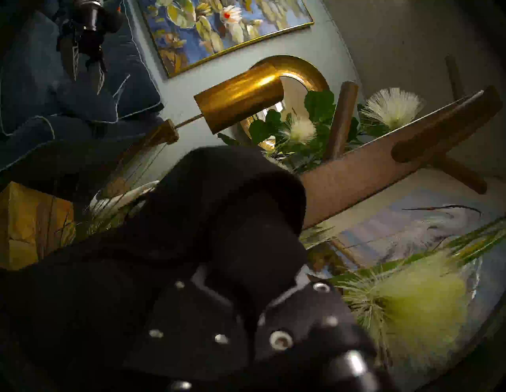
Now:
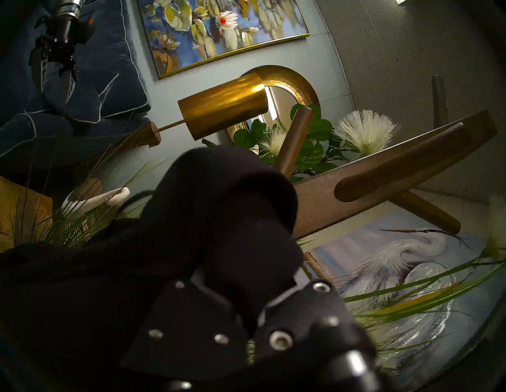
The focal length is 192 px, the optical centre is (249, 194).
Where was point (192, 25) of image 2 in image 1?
[196, 22]
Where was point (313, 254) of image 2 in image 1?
[340, 239]
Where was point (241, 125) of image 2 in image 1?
[255, 116]
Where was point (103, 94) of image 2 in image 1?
[116, 96]
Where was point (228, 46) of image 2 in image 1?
[235, 40]
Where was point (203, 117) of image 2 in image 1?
[220, 110]
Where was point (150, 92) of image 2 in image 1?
[161, 91]
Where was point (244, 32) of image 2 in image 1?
[248, 25]
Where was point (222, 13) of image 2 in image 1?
[225, 8]
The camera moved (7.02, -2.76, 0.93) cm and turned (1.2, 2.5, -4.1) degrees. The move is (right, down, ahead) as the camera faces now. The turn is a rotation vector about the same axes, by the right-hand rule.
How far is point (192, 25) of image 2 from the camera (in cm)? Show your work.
Match in image 1: (196, 22)
Lens distortion: too large to triangulate
Estimated depth ≈ 124.4 cm
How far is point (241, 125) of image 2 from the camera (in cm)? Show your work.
Match in image 1: (255, 116)
Lens distortion: small
With the camera's turn undone = (255, 116) rotated by (-1.2, -2.5, 4.1) degrees = (252, 121)
Shift in x = 252 − 241 = 11 px
Pixels from centre = 252 − 249 = 3 px
Depth = (focal length × move right − pixels from centre × move ahead) / shift = (192 × 7.02 − 3 × 0.93) / 11 = (1347.84 − 2.79) / 11 = 1345.05 / 11 = 122.3 cm
